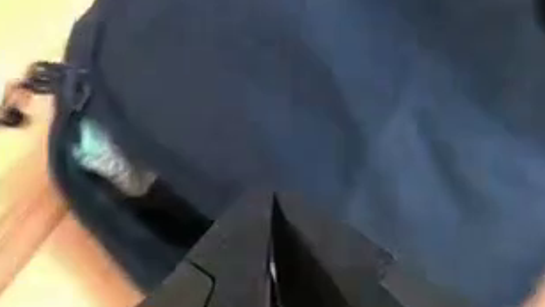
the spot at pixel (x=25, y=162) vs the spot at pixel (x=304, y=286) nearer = the spot at pixel (x=304, y=286)
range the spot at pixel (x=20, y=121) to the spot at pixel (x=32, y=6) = 6.2 centimeters
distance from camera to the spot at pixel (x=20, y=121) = 25.5 centimeters
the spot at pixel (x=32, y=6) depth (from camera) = 27.4 centimeters
